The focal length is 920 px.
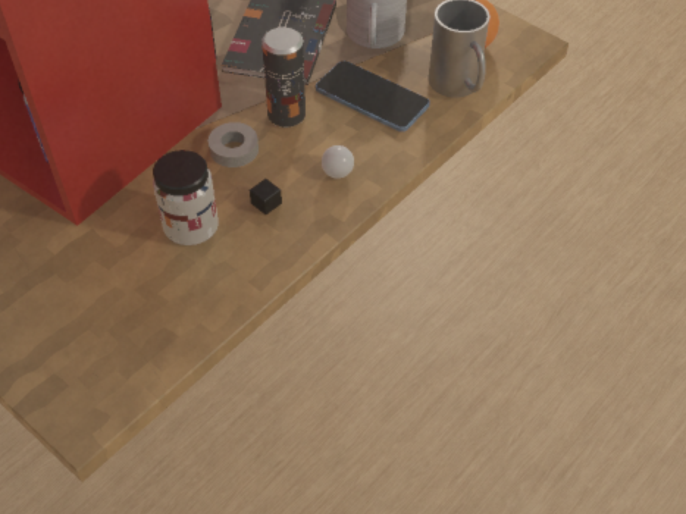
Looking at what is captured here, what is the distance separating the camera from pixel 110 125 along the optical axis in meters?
1.128

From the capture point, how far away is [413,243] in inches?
84.87

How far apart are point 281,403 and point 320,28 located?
81.7cm

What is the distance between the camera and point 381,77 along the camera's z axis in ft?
4.376

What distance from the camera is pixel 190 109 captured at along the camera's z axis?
4.089 ft

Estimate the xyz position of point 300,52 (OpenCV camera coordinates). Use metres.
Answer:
(-0.055, -0.262, 1.191)

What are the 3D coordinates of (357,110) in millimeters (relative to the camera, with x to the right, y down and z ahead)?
(21, -204, 1298)

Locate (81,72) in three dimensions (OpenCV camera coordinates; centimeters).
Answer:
(-29.4, -20.7, 104.3)

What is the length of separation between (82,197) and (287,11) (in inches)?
18.51

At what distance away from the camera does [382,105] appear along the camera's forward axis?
129.7 centimetres

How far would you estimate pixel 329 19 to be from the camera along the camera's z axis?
141.4 cm

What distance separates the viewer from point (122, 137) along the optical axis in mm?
1157

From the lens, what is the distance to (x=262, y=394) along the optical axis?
74.88 inches

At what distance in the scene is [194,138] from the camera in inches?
49.88
